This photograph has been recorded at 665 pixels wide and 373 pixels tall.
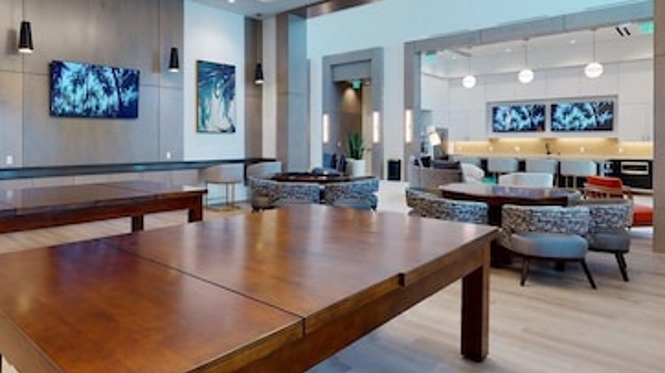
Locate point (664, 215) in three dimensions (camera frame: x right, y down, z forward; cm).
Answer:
(341, 26, 560)

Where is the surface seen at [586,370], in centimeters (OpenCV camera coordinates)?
(131, 96, 284)

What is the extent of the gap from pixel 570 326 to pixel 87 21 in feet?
21.5

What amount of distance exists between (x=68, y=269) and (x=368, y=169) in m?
12.2

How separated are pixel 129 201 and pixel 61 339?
2842 millimetres

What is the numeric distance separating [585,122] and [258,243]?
11.9 metres

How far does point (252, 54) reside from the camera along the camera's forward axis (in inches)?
342

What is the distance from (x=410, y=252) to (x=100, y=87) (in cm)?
578

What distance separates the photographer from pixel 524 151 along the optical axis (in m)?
12.9

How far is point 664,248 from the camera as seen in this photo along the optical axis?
563 centimetres

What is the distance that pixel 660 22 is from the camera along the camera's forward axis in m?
5.43

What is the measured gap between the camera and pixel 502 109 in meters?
13.2

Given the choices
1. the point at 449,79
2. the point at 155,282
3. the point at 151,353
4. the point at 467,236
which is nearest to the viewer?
the point at 151,353

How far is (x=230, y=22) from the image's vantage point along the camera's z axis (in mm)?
8145

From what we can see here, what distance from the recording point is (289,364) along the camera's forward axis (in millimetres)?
1349

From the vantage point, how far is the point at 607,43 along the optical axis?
11.5m

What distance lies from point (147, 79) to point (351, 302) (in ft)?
21.3

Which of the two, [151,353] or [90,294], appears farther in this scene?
[90,294]

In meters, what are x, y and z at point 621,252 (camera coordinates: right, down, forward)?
(2.43, 0.53, 4.54)

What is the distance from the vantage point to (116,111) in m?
6.38

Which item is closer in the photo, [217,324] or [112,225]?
[217,324]

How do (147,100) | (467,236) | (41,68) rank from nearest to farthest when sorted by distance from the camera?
(467,236) < (41,68) < (147,100)

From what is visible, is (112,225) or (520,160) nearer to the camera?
(112,225)
